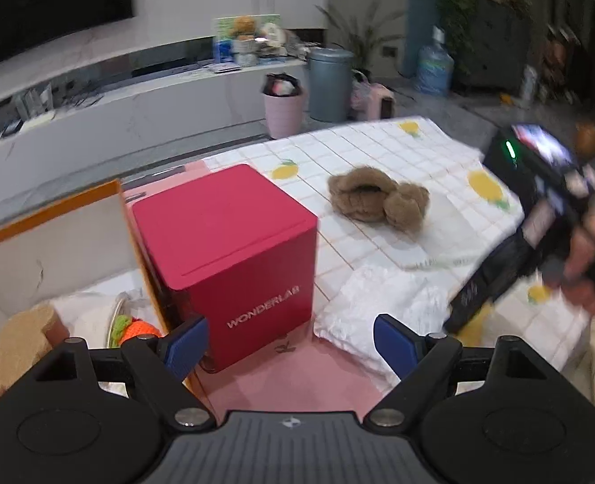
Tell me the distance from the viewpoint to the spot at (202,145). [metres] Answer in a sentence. From where the picture was taken, the spot at (202,145) is about 1.48 metres away.
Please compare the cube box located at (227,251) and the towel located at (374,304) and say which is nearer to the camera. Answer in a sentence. Checking the cube box located at (227,251) against the towel located at (374,304), the one with less depth is the cube box.
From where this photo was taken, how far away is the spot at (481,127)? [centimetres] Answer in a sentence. From the viewpoint of this photo, the spot at (481,127) is 183 centimetres away.
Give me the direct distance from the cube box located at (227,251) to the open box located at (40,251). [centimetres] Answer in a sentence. distance from the cube box located at (227,251) to the open box located at (40,251) is roughly 23 centimetres
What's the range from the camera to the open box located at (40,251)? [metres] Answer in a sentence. In this image, the depth of the open box located at (40,251) is roughly 0.27 metres.
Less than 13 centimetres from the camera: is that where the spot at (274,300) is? No
